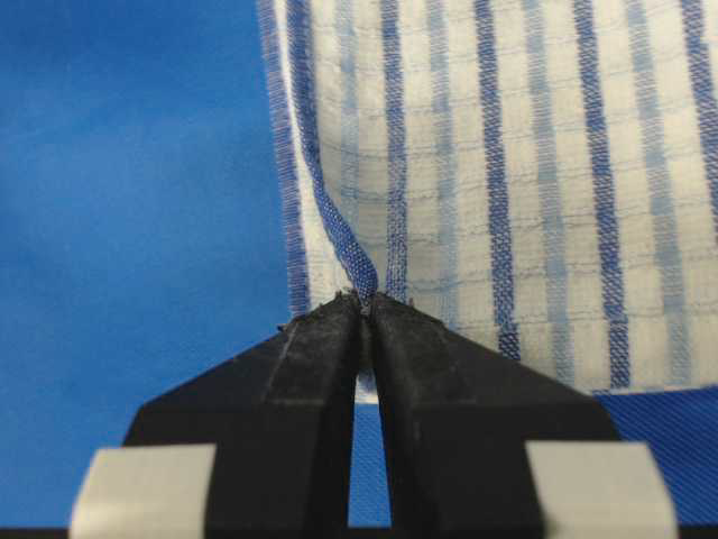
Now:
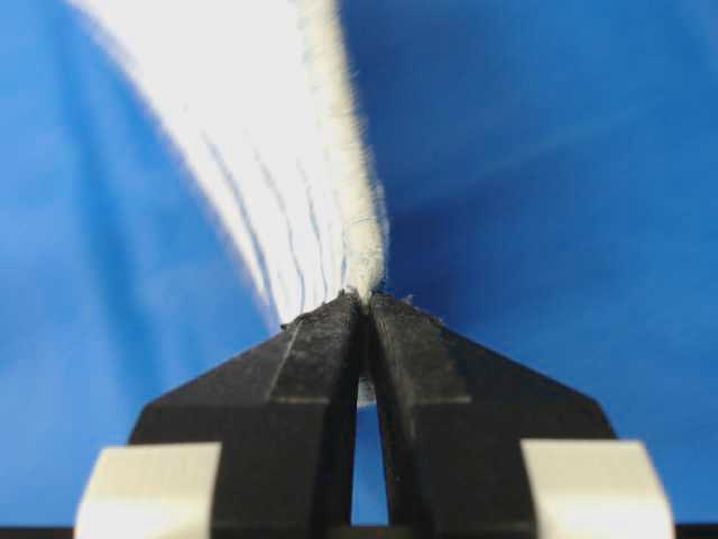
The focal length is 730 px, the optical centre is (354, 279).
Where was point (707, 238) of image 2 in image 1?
out of view
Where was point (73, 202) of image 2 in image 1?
out of view
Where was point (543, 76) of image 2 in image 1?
out of view
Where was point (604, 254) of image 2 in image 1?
out of view
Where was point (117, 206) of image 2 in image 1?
out of view
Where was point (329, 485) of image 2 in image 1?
on the gripper
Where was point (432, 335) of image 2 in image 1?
on the gripper
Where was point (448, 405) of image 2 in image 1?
on the gripper
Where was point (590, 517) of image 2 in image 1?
on the gripper
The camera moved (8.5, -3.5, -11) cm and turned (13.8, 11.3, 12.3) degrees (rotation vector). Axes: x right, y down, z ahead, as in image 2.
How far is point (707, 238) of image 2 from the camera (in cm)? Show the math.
In image 1: out of view, so can't triangulate
Estimated depth ≈ 29.5 cm
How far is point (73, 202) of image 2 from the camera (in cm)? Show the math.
In image 1: out of view, so can't triangulate
Estimated depth ≈ 35.4 cm
